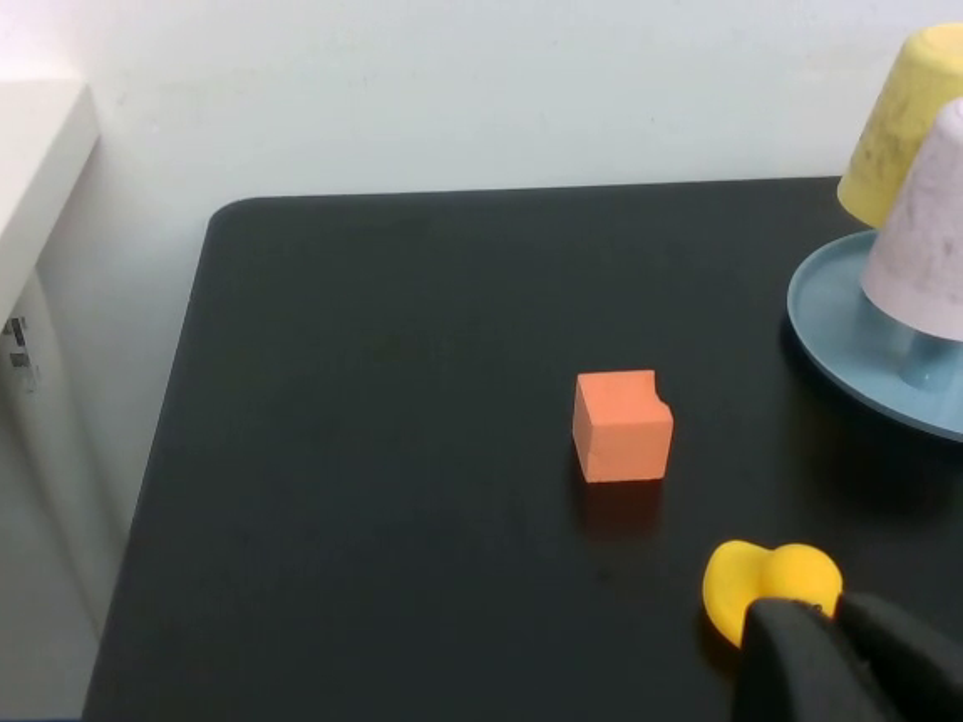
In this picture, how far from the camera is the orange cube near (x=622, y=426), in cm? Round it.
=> Approximately 44 cm.
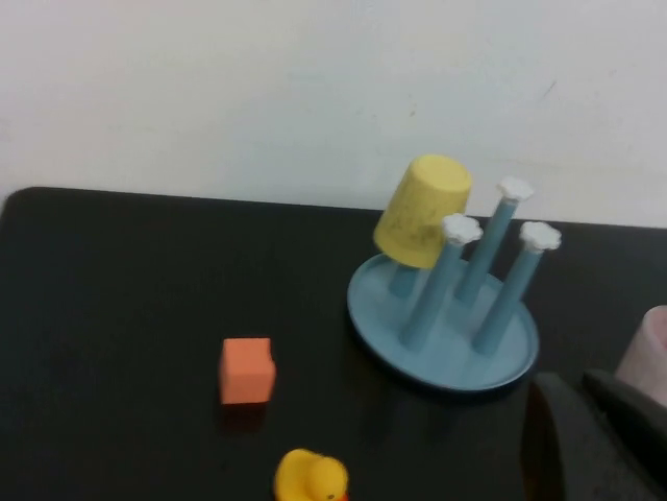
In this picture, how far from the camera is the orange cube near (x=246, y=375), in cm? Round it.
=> Approximately 48 cm.
